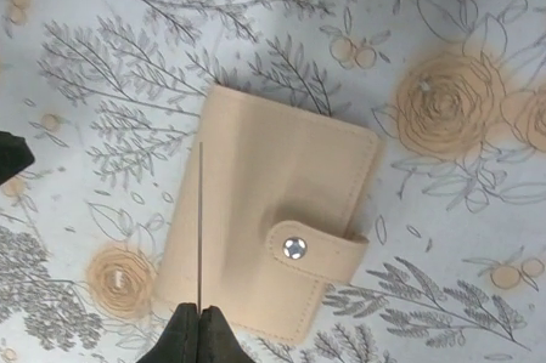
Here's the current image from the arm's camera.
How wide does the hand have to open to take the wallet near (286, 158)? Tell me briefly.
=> The width across the wallet near (286, 158) works out to 8.5 cm.
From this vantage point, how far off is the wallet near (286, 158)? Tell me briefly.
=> In this image, the depth of the wallet near (286, 158) is roughly 22.0 cm.
